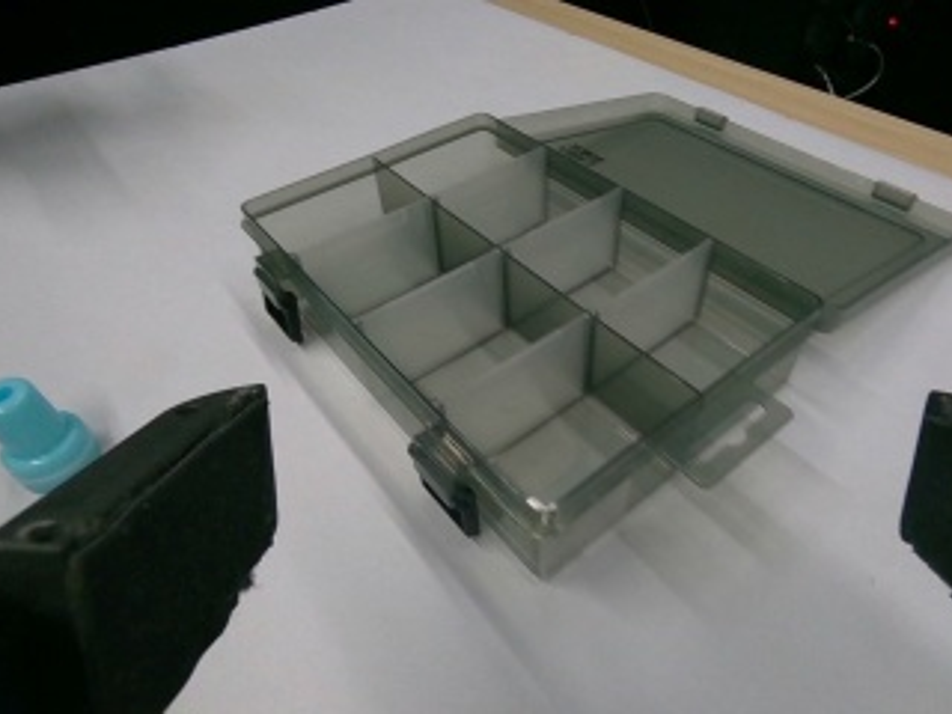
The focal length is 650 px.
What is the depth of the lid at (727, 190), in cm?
33.7
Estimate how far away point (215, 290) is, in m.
0.300
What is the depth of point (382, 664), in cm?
18.0
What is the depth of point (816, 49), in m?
1.313
